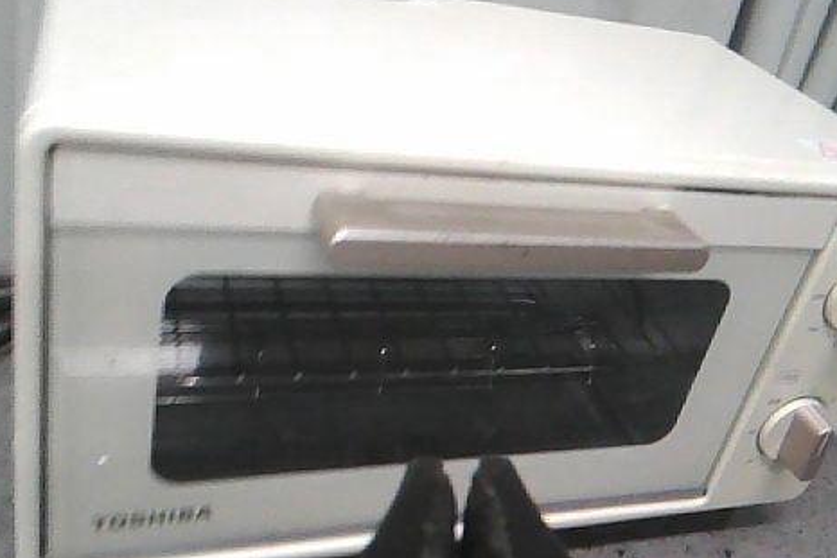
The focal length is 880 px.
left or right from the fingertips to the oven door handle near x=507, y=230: right
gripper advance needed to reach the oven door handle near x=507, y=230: 6.6 inches
